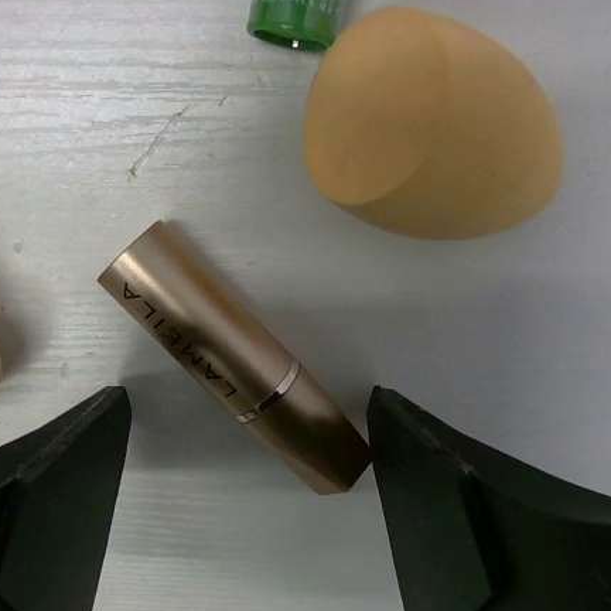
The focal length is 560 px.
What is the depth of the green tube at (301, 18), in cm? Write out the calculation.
True size ≈ 1.9 cm
Endpoints: (248, 18), (341, 18)
Size in the image = 341 - 248 = 93 px
Depth = focal length × true size / size in the image = 560 × 1.9 / 93 = 11.4 cm
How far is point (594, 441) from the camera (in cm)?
14.9
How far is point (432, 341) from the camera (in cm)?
14.2
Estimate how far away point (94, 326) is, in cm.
14.5
